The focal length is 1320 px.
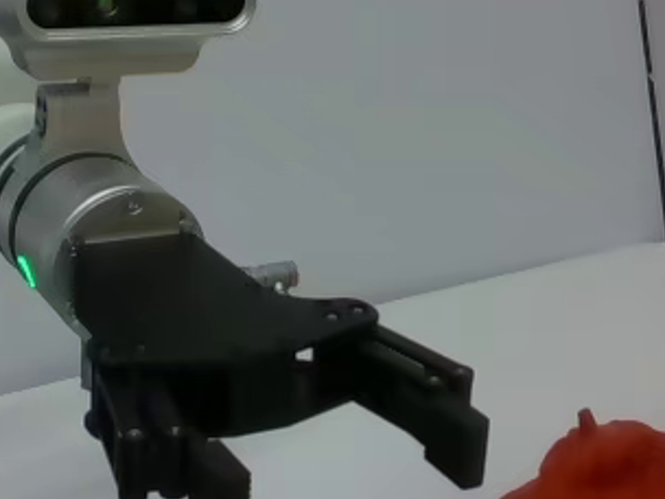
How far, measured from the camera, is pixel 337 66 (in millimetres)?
923

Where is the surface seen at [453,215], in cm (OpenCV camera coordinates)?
(8.8, -2.5, 96.9)

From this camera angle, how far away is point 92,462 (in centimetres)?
73.2

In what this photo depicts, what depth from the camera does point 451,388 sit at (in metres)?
0.39

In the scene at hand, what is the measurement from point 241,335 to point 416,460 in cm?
30.2

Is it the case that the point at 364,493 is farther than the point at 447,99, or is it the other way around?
the point at 447,99

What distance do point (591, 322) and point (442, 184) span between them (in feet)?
0.55

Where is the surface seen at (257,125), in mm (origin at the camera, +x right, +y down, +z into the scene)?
(-52, -86, 915)

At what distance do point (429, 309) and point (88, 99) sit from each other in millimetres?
486

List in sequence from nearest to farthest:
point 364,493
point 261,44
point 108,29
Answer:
point 108,29 < point 364,493 < point 261,44

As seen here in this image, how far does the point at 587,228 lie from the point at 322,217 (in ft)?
0.67

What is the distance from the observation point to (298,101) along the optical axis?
0.92m

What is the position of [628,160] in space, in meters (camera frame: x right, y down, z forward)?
(0.218, -0.066, 0.999)

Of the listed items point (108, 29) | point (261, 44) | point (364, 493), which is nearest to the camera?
point (108, 29)

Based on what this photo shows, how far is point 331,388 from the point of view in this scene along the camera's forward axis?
0.40 m

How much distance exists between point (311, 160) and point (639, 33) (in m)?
0.26

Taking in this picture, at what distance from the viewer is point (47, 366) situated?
2.916 feet

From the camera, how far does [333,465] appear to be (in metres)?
0.68

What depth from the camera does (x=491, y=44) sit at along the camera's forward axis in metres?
0.95

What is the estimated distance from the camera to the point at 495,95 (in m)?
0.96

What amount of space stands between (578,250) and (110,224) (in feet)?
1.98
